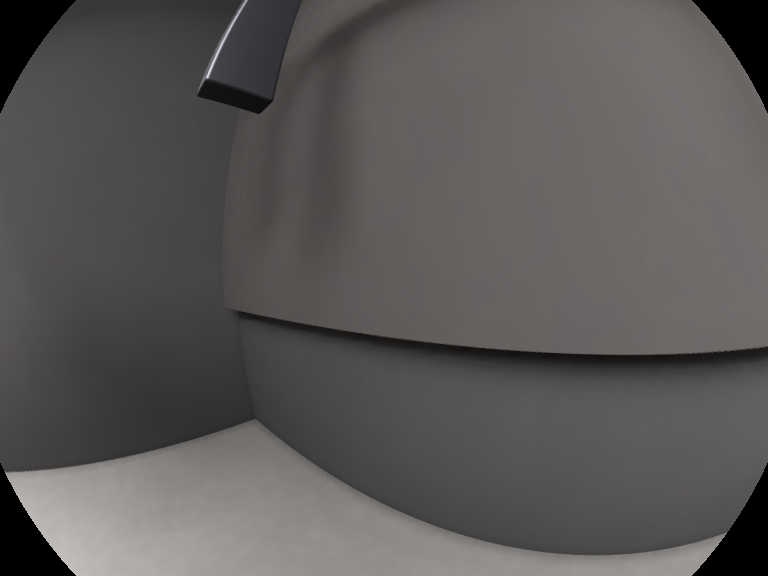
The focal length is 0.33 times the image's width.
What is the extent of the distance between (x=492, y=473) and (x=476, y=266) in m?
0.407

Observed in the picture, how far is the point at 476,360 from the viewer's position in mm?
399

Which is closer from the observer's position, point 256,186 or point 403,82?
point 403,82

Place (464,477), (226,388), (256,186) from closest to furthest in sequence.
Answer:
1. (464,477)
2. (256,186)
3. (226,388)

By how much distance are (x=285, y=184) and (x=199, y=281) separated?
597 mm

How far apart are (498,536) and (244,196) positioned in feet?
3.995

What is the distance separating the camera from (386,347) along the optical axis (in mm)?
510

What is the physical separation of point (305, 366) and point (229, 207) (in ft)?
2.168

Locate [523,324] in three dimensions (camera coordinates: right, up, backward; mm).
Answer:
(174, -45, -282)

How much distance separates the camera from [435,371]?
0.446 metres

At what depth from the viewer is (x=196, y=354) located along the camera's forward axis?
801 millimetres

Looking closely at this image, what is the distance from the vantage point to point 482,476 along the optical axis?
38.6cm

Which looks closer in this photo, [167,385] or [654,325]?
[654,325]

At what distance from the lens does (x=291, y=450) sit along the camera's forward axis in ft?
2.603

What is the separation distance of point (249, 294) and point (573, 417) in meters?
0.856

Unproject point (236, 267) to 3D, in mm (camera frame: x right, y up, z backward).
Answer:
(-506, 70, -770)

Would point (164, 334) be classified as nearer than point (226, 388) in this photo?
Yes

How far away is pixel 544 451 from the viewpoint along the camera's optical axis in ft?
1.046

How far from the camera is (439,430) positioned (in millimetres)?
444

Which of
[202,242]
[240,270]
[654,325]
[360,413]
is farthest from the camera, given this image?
[202,242]

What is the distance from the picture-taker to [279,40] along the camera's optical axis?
225 millimetres

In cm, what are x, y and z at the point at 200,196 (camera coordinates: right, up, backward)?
(-74.9, 37.3, -80.2)

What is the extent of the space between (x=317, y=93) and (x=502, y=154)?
50.0cm
